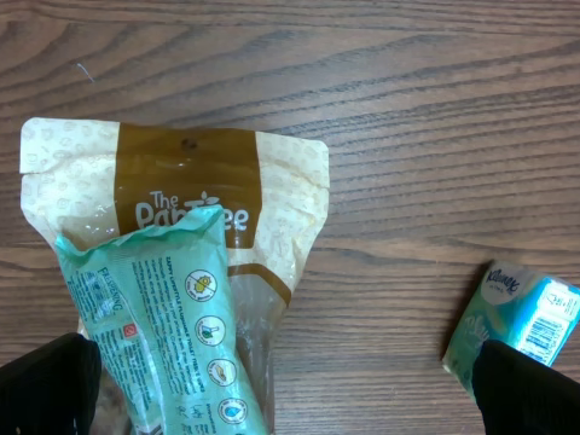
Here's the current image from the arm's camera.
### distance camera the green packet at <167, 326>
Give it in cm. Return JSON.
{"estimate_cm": 16.0}

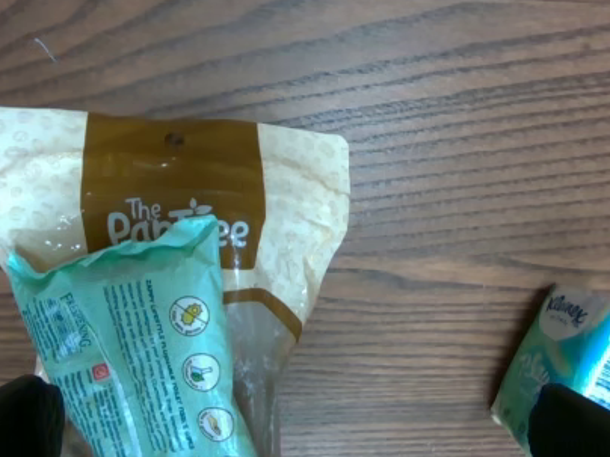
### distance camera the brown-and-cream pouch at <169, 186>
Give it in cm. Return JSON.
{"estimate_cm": 18.5}

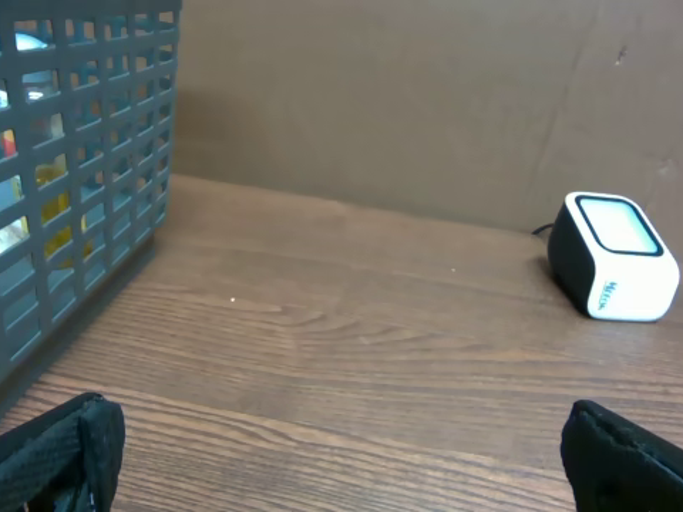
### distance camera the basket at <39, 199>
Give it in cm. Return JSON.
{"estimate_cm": 25.4}

